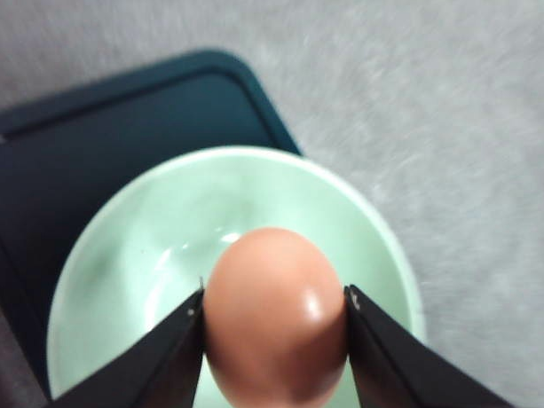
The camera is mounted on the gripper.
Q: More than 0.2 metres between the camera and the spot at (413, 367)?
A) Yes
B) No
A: B
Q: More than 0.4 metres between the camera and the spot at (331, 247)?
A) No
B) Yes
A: A
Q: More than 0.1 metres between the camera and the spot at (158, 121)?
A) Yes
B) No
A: A
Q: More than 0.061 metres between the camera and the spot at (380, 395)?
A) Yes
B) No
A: A
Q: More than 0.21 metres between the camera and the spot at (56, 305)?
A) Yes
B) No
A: B
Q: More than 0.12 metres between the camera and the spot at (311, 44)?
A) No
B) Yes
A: B
